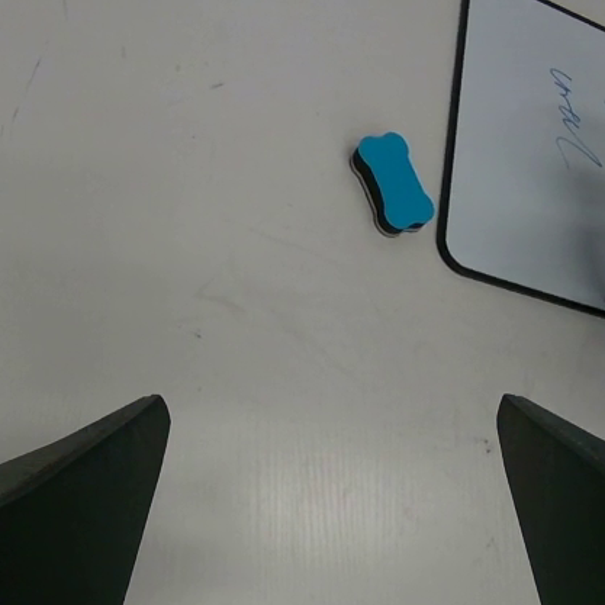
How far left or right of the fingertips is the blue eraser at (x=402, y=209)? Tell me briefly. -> Roughly 1.9 inches right.
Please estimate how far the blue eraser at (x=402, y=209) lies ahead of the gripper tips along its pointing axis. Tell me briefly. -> Roughly 9.7 inches ahead of the tips.
